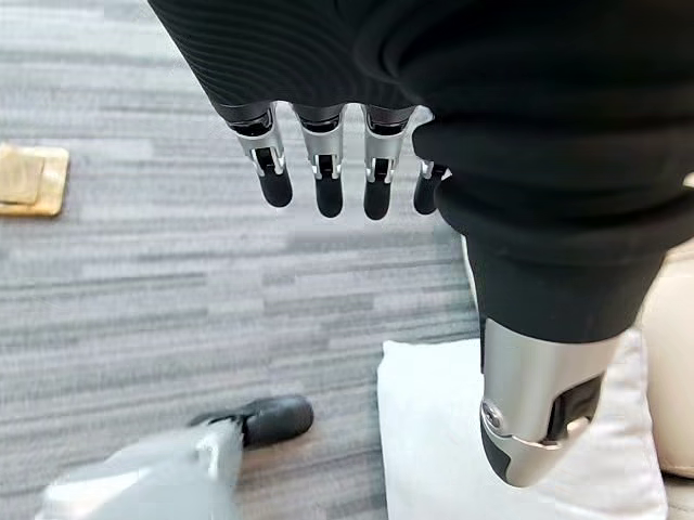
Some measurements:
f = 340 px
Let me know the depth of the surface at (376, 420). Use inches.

It's 22.9 inches away.

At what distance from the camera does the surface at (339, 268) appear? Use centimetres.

63.3 centimetres or so.

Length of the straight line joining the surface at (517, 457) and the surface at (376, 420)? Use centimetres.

It's about 54.9 centimetres.

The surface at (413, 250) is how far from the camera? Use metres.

Around 0.676 metres.

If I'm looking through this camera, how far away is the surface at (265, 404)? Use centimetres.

Looks like 53.5 centimetres.

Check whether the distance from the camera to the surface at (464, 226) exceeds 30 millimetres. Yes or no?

yes

